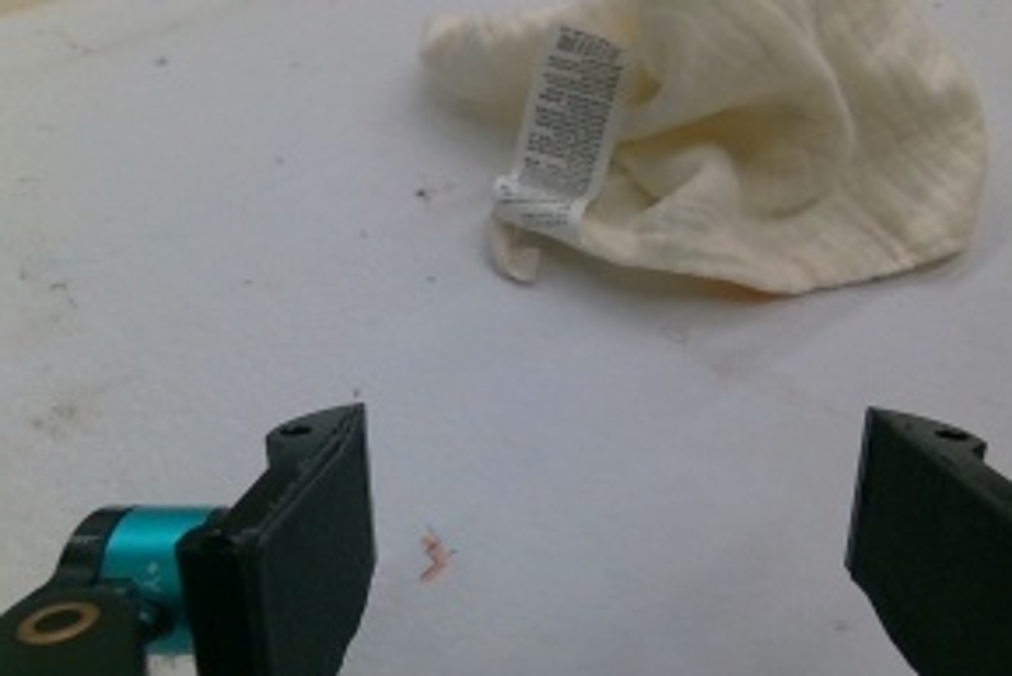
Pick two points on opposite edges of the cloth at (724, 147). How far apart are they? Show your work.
Real span ≈ 14.4 cm
Edges: (516, 147), (985, 147)
Apparent span = 985 - 516 = 469 px
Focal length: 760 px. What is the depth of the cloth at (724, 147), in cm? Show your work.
Distance from the camera = focal length * real span / apparent span = 760 * 14.4 / 469 = 23.3 cm
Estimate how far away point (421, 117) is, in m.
0.289
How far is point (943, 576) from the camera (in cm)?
8.5
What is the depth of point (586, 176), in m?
0.222
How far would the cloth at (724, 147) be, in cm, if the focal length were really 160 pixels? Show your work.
Distance from the camera = focal length * real span / apparent span = 160 * 14.4 / 469 = 4.9 cm
